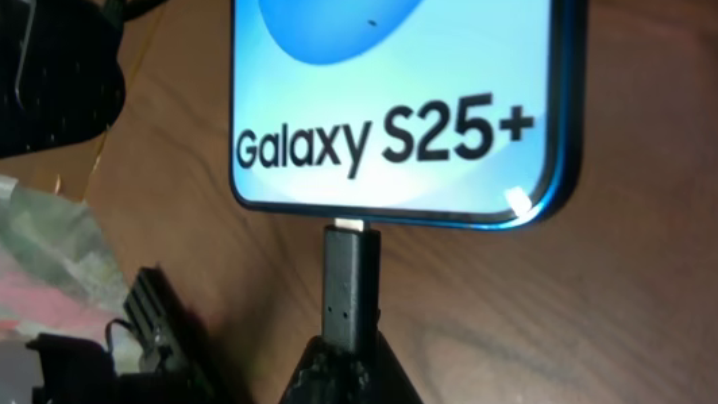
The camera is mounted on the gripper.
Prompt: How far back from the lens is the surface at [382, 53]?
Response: 7 centimetres from the camera.

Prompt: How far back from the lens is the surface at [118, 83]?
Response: 20 centimetres from the camera.

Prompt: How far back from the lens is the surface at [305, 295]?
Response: 37 centimetres from the camera.

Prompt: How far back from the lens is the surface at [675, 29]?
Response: 25 centimetres from the camera.

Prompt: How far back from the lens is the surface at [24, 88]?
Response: 18 centimetres from the camera.

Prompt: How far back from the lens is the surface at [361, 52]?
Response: 8 centimetres from the camera.

